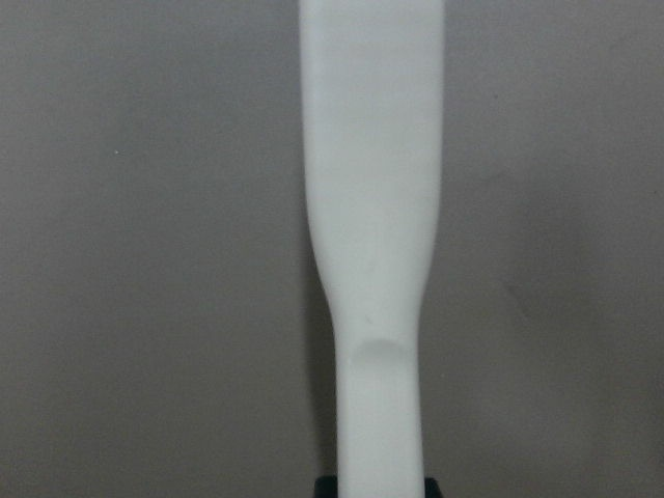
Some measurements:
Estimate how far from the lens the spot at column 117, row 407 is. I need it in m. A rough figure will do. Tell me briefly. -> The spot at column 117, row 407 lies at roughly 0.26 m from the camera.
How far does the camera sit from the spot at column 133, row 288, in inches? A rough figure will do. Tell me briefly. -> The range from the camera to the spot at column 133, row 288 is 10 in.
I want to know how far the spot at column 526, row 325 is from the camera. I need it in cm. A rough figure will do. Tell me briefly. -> In this image, the depth of the spot at column 526, row 325 is roughly 24 cm.
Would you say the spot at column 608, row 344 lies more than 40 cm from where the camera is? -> no
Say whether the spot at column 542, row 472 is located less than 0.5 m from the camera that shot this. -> yes
